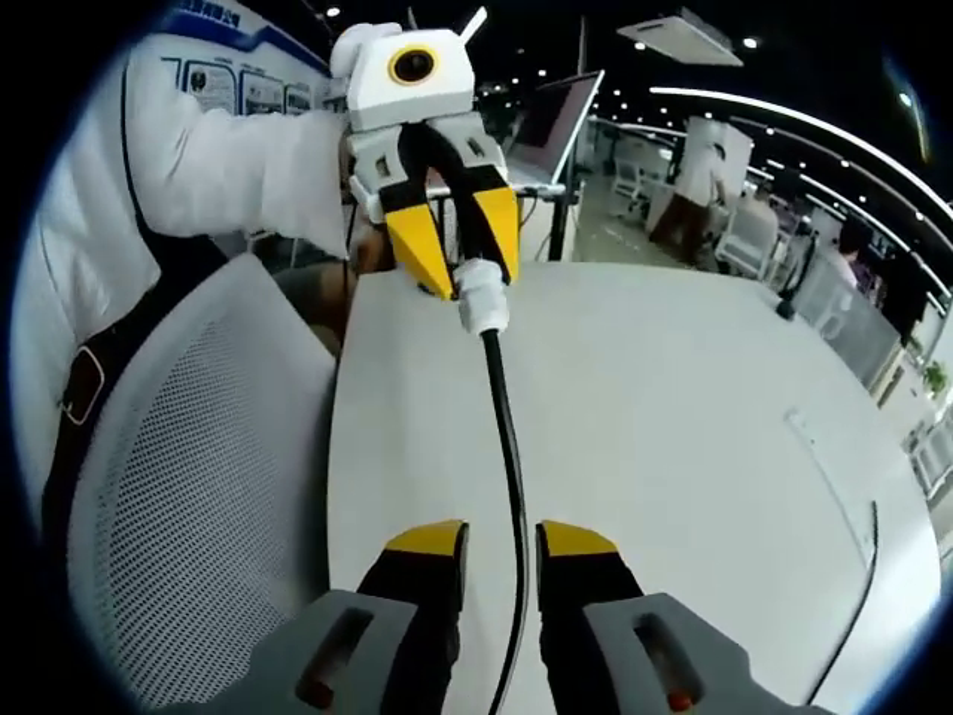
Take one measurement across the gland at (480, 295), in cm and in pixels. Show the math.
Actual span ~ 1.9 cm
Endpoints: (457, 299), (504, 293)
Apparent span = sqrt((504 - 457)**2 + (299 - 293)**2) = 47 px
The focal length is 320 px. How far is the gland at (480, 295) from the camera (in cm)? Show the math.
Depth = focal length * actual span / apparent span = 320 * 1.9 / 47 = 12.9 cm
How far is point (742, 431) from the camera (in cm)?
29.0
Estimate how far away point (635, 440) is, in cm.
28.0
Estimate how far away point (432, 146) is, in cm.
15.8
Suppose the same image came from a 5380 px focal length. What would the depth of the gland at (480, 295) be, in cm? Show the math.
Depth = focal length * actual span / apparent span = 5380 * 1.9 / 47 = 217.5 cm
